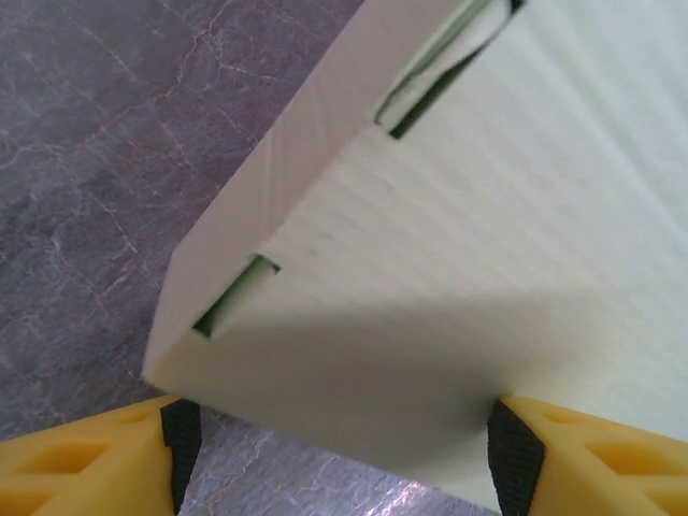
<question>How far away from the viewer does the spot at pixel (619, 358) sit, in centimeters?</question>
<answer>8.8 centimeters</answer>
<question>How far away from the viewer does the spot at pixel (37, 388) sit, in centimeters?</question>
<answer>11.2 centimeters</answer>
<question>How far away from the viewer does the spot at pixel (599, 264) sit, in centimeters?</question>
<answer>7.0 centimeters</answer>
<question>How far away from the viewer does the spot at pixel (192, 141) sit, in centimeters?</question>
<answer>14.2 centimeters</answer>
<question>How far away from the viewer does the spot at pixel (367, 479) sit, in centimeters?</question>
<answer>14.4 centimeters</answer>
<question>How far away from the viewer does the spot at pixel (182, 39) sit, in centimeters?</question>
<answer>14.7 centimeters</answer>
